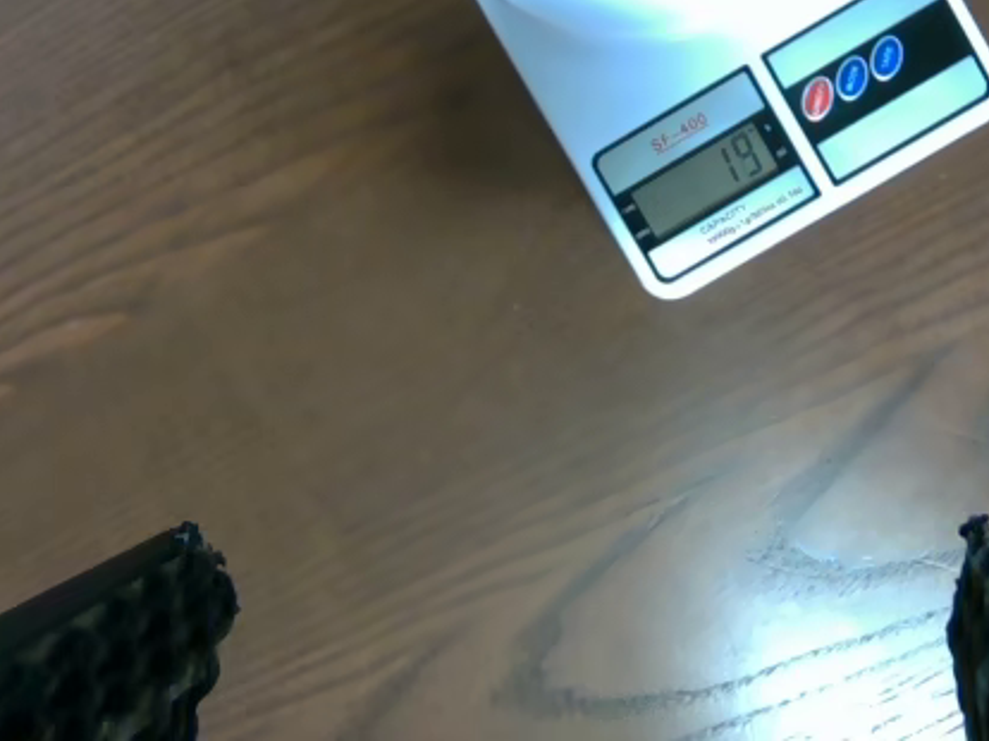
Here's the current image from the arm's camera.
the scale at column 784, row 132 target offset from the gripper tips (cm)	right by 6.9, up by 0.7, forward by 21.3
